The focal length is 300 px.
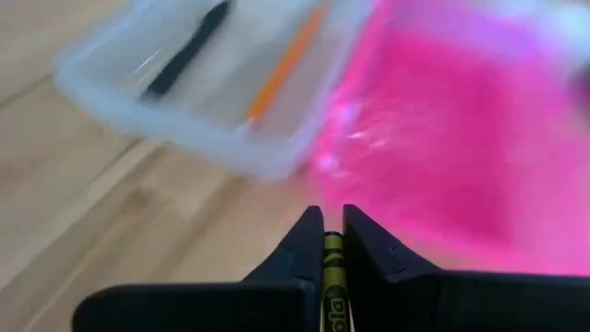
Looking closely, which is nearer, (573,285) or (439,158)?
(573,285)

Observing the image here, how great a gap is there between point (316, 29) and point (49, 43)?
0.642ft

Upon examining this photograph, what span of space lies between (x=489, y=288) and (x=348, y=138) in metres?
0.16

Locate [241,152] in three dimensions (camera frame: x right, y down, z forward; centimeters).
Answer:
(-3.4, -0.9, 17.4)

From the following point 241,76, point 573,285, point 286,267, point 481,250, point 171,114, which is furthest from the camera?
point 241,76

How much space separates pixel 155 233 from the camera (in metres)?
0.14

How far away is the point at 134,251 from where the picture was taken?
0.14 m

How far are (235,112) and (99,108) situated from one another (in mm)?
80

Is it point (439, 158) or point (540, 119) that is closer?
point (439, 158)

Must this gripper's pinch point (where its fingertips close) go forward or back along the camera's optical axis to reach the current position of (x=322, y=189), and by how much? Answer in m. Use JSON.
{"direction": "forward", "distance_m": 0.059}

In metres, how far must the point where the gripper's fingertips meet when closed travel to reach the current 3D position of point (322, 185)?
0.06

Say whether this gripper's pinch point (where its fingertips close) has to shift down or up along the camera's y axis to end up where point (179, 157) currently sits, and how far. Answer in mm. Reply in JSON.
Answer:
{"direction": "up", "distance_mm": 24}

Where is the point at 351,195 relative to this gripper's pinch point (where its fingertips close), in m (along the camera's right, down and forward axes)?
(0.018, -0.003, 0.058)

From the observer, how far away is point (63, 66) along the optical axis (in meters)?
0.19

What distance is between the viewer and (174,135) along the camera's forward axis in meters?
0.17

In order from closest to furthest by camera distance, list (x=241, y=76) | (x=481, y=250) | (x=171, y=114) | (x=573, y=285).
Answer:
(x=573, y=285) < (x=481, y=250) < (x=171, y=114) < (x=241, y=76)

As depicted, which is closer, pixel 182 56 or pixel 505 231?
pixel 505 231

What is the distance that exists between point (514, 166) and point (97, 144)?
25.8 cm

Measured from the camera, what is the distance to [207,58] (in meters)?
0.22

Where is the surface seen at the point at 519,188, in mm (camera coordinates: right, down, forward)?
(139, 13, 188)

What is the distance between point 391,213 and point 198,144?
11.5 centimetres

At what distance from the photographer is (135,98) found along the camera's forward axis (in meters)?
0.19

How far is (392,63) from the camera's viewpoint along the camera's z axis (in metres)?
0.24

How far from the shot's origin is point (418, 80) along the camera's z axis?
0.770 feet

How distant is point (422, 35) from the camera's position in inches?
10.67

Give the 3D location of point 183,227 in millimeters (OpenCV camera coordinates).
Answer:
(-56, 29, 146)

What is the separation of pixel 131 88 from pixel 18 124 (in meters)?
0.06
